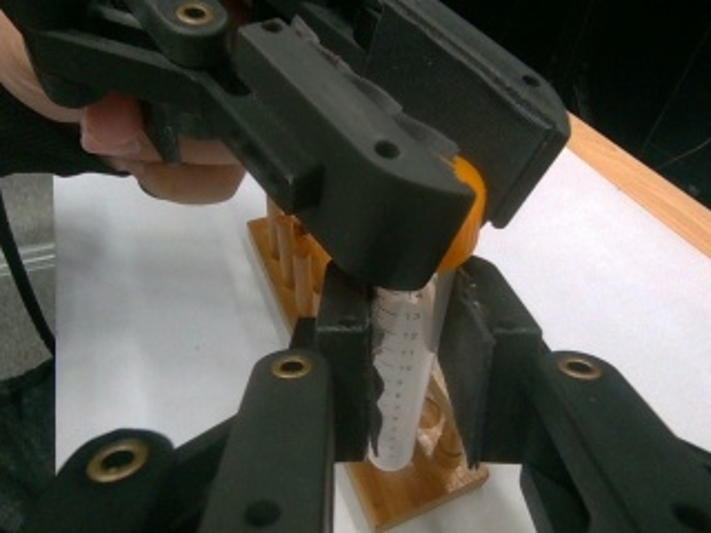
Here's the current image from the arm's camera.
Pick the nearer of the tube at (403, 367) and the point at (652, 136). the tube at (403, 367)
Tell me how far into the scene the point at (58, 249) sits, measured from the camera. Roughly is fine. I'd say 37 cm.
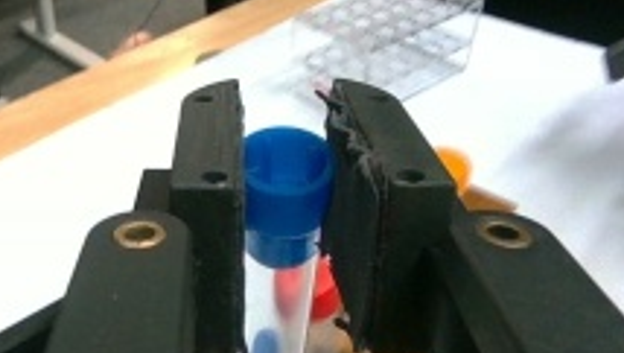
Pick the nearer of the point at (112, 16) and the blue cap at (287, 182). the blue cap at (287, 182)
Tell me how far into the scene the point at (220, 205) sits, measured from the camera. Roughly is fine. I'd say 7 cm.
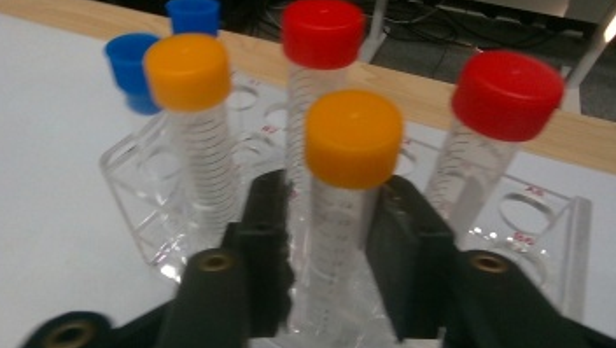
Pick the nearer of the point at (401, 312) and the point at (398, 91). the point at (401, 312)
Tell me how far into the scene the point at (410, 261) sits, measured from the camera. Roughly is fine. I'd say 7 cm.
